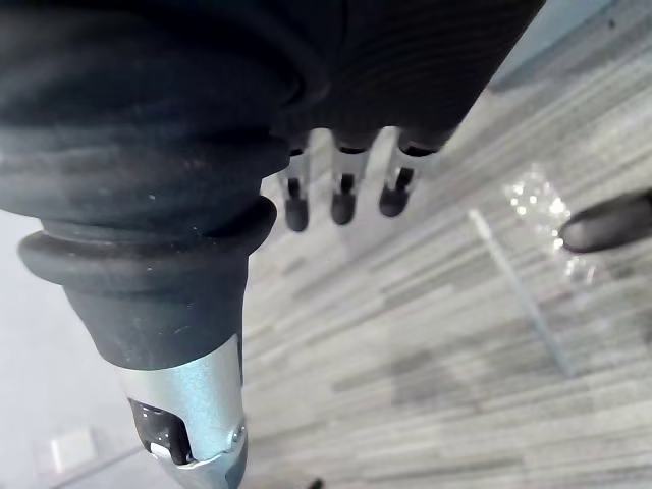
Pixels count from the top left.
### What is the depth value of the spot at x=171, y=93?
The spot at x=171, y=93 has a depth from the camera of 3.4 centimetres.

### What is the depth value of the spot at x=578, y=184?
The spot at x=578, y=184 has a depth from the camera of 45.8 centimetres.

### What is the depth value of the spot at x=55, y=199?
The spot at x=55, y=199 has a depth from the camera of 3.9 centimetres.

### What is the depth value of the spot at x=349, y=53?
The spot at x=349, y=53 has a depth from the camera of 4.8 centimetres.

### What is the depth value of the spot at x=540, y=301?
The spot at x=540, y=301 has a depth from the camera of 50.0 centimetres.

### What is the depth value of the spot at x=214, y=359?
The spot at x=214, y=359 has a depth from the camera of 6.8 centimetres.

